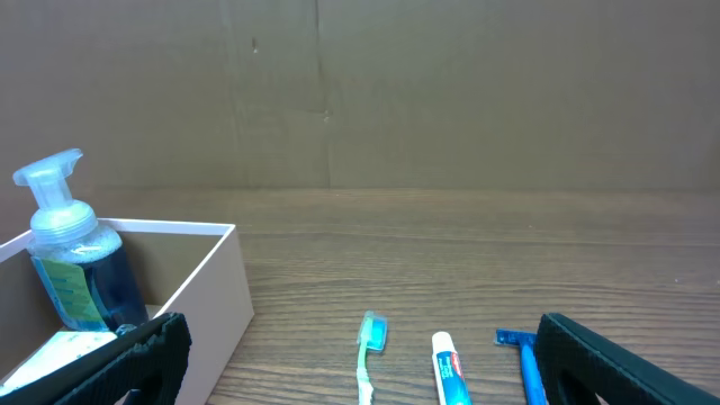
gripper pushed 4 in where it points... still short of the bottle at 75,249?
yes

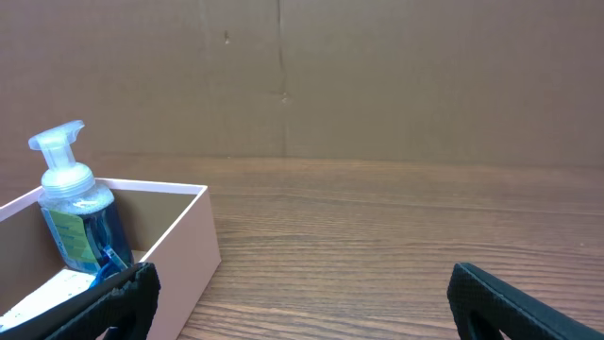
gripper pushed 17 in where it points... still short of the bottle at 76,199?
no

